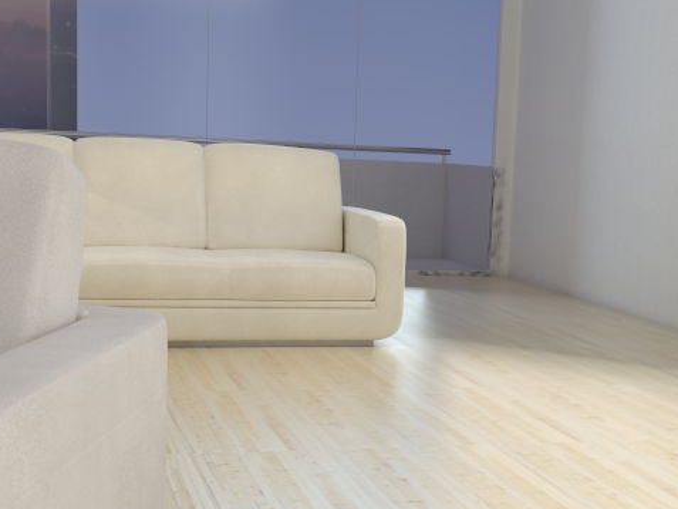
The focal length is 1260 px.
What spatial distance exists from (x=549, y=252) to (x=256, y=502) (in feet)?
17.9

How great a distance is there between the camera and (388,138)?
8739 mm

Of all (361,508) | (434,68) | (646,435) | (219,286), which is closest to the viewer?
(361,508)

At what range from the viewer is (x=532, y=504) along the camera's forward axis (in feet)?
10.2

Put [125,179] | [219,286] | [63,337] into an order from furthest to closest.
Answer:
[125,179], [219,286], [63,337]

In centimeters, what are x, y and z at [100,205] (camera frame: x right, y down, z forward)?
(-106, -21, 578)

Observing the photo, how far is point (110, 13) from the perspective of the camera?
826cm

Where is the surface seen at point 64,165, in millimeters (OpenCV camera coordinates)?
(-413, -132, 1976)

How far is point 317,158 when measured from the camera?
20.0 feet

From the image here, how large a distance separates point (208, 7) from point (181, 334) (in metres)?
3.61

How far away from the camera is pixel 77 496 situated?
1.60 meters

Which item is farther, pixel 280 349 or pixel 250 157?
pixel 250 157

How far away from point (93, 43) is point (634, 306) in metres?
3.79

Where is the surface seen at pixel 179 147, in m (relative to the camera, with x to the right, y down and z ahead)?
(-0.73, -0.49, 5.96)

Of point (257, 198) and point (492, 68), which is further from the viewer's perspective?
point (492, 68)

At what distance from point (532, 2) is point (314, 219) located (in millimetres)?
3376

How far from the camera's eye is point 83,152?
5.85 meters

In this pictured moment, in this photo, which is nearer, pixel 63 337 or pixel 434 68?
pixel 63 337

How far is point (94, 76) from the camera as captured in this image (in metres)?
8.27

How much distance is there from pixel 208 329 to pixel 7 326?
3515mm

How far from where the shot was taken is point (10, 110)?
14.7 metres

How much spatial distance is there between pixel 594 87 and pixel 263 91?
7.31ft

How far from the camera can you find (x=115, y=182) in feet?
19.1
